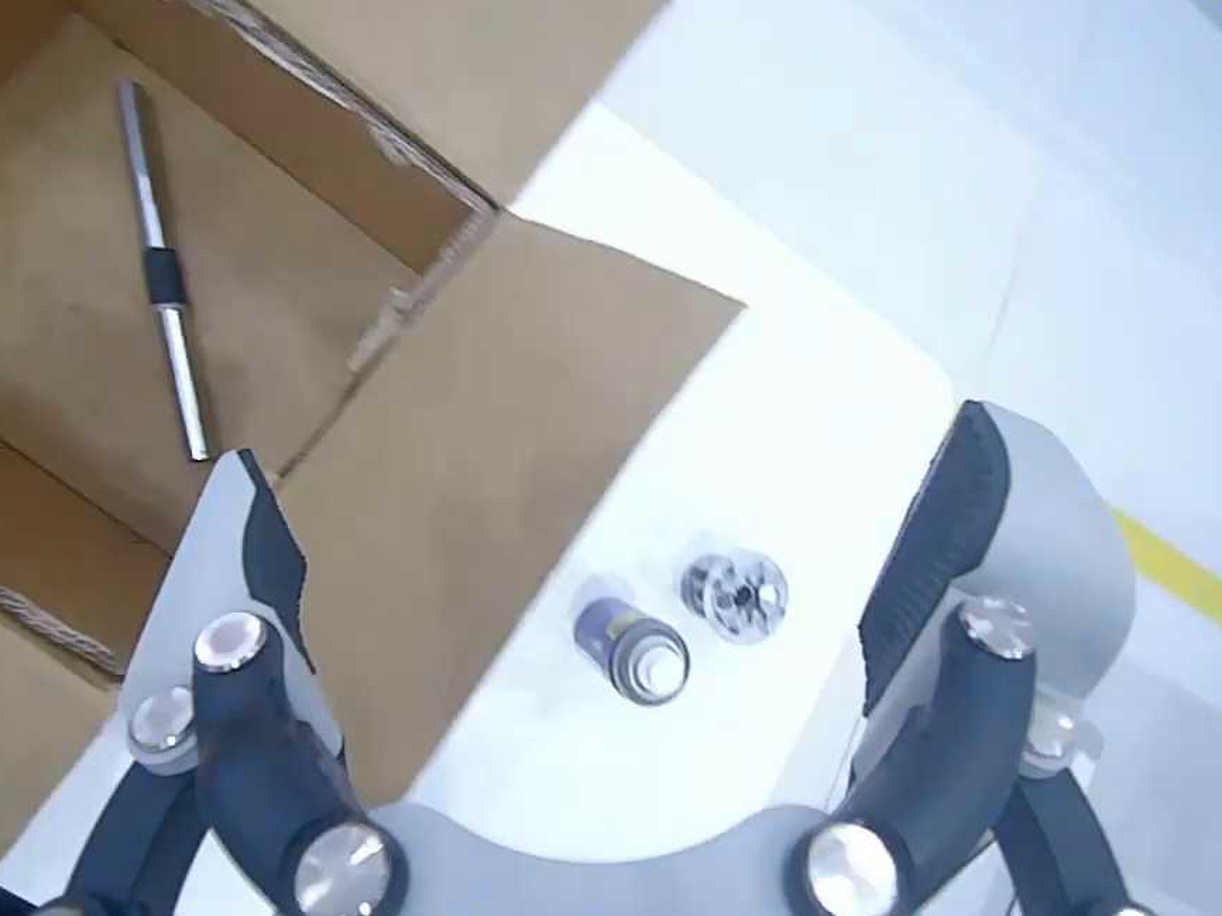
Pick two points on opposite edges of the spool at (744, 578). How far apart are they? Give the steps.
True size ≈ 5.4 cm
Endpoints: (707, 624), (765, 554)
Apparent size = √((765 − 707)² + (624 − 554)²) = 91 px
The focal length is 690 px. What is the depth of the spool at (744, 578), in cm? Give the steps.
Depth = focal length × true size ÷ apparent size = 690 × 5.4 ÷ 91 = 40.9 cm
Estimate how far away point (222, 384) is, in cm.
38.5
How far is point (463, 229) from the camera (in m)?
0.292
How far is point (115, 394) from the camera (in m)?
0.369
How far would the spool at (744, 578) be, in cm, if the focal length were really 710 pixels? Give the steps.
Depth = focal length × true size ÷ apparent size = 710 × 5.4 ÷ 91 = 42.1 cm
